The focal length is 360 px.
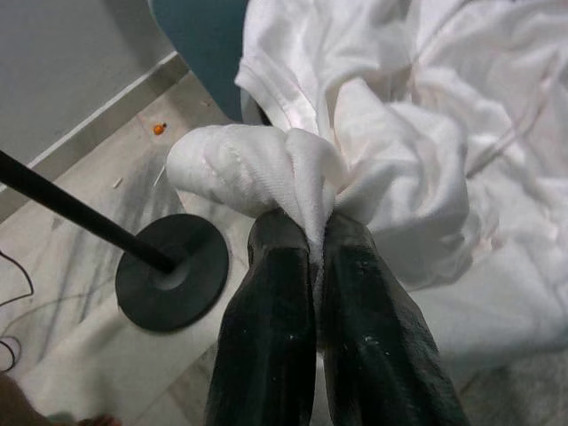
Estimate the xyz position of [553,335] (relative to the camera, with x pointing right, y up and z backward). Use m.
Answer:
(0.098, -0.045, -0.129)

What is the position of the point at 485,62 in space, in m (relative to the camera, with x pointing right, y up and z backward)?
(0.112, 0.084, -0.199)

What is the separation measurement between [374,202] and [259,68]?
188 millimetres

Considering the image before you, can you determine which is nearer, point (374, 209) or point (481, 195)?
point (374, 209)

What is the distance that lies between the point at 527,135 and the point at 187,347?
2.733 feet

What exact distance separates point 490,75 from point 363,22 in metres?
0.080

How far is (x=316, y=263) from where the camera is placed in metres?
0.074

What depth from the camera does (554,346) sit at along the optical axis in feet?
0.432

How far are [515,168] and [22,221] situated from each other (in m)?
1.325

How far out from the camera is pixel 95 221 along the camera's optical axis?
66.2 centimetres

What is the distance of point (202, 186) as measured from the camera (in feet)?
0.315

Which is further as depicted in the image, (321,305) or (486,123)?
(486,123)

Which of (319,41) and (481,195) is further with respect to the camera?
(319,41)

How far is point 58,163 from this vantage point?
111.8 centimetres

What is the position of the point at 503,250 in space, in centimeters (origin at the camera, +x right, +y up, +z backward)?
(9.3, -1.6, -15.1)

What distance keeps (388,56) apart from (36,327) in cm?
110.2

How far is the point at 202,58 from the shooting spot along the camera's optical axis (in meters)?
0.383

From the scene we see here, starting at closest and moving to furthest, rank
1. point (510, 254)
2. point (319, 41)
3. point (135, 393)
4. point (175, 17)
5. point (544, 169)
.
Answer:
point (510, 254), point (544, 169), point (319, 41), point (175, 17), point (135, 393)

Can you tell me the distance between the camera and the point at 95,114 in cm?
111.3

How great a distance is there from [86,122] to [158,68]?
0.282m

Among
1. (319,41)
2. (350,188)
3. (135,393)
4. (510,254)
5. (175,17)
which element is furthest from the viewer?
(135,393)

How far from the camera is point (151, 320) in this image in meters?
0.862

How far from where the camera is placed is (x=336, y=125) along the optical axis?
14.5 cm
